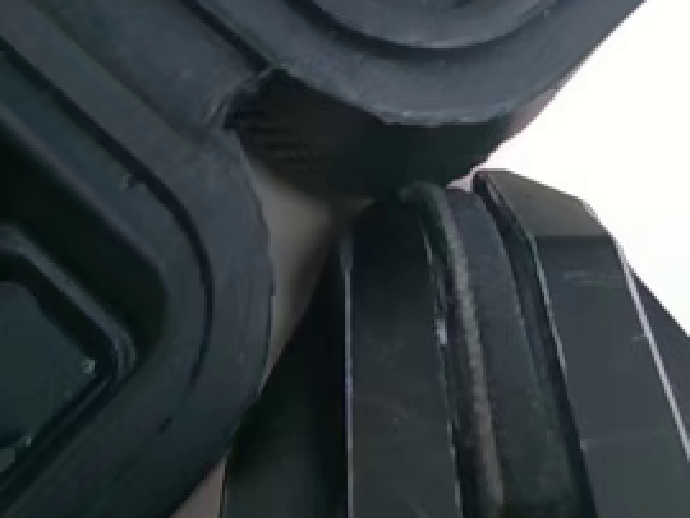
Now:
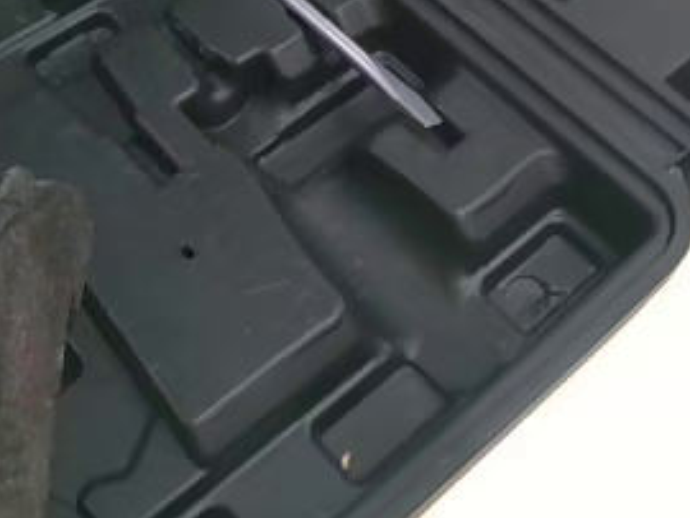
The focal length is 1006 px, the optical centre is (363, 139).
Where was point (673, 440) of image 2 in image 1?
out of view
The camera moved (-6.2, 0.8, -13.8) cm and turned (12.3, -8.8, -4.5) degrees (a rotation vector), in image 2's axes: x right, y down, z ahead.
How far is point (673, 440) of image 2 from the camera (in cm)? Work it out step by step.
In image 1: out of view, so can't triangulate
Depth ≈ 19.9 cm
